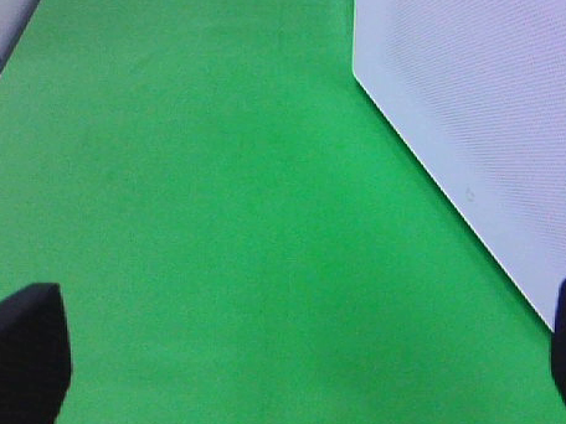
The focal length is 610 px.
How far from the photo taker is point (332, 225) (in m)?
0.453

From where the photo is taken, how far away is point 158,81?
57.1cm

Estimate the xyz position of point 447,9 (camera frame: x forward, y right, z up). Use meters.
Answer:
(0.365, 0.101, 0.125)

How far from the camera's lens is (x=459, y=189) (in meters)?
0.431

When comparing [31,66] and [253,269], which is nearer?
[253,269]

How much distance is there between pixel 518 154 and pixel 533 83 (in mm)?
49

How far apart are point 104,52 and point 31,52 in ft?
0.242

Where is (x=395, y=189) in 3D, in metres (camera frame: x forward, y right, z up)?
(0.468, 0.087, 0.018)

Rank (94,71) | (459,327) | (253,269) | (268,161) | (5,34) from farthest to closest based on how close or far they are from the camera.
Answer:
(5,34), (94,71), (268,161), (253,269), (459,327)

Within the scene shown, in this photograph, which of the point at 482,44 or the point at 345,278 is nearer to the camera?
the point at 482,44

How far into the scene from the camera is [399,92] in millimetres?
468

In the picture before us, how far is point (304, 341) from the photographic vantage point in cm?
39.8

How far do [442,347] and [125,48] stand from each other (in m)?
0.417

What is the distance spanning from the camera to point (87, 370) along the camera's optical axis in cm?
40.1

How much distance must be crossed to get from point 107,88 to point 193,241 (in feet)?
0.662

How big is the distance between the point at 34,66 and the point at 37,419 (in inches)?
21.77

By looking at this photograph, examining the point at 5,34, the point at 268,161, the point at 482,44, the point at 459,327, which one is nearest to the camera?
the point at 482,44

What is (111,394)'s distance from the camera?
390mm

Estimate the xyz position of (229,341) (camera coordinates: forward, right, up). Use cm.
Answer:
(40.3, -3.4, -8.3)

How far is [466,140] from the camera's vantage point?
0.400 metres

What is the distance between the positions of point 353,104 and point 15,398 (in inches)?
17.90

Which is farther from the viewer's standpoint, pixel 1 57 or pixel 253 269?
pixel 1 57

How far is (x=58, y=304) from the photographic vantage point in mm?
122
